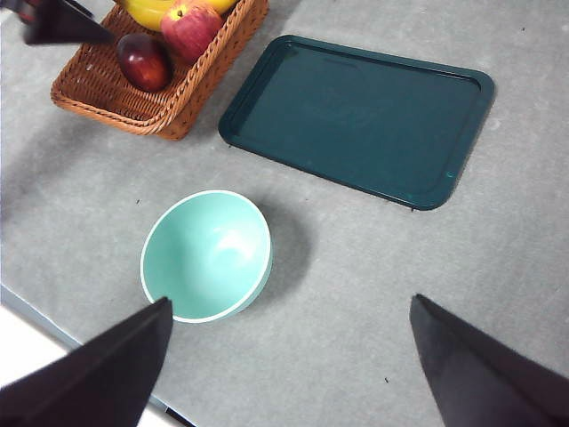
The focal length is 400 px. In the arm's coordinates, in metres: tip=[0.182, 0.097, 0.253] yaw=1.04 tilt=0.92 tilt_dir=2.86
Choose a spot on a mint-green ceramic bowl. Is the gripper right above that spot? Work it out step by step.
Mint-green ceramic bowl: at (206, 256)
Going straight down, the gripper lands at: (376, 388)
Error right in the picture ~ -0.154 m
Error up in the picture ~ 0.120 m
Picture right, in the arm's axes = (cos(yaw), sin(yaw)) = (cos(1.04), sin(1.04)) = (0.506, 0.862)
Picture up, in the arm's axes = (-sin(yaw), cos(yaw)) = (-0.862, 0.506)
Move = error right * picture right + error up * picture up = -0.154 * (0.506, 0.862) + 0.120 * (-0.862, 0.506) = (-0.181, -0.072) m
Goal = tip + move = (0.182, 0.097) + (-0.181, -0.072) = (0.001, 0.025) m
Distance to move = sqrt((-0.181)**2 + (-0.072)**2) = 0.195 m
Lined up (within 0.02 m)? 0.195 >= 0.02, so no
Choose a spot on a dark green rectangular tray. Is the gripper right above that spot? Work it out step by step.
Dark green rectangular tray: at (359, 116)
Going straight down, the gripper lands at: (376, 388)
Error right in the picture ~ 0.009 m, after correcting for the viewing angle (in raw pixels, the point is left of the landing spot)
Error up in the picture ~ 0.264 m
Picture right, in the arm's axes = (cos(yaw), sin(yaw)) = (cos(1.04), sin(1.04)) = (0.506, 0.862)
Picture up, in the arm's axes = (-sin(yaw), cos(yaw)) = (-0.862, 0.506)
Move = error right * picture right + error up * picture up = 0.009 * (0.506, 0.862) + 0.264 * (-0.862, 0.506) = (-0.223, 0.141) m
Goal = tip + move = (0.182, 0.097) + (-0.223, 0.141) = (-0.041, 0.238) m
Distance to move = sqrt((-0.223)**2 + 0.141**2) = 0.264 m
Lined up (within 0.02 m)? 0.264 >= 0.02, so no
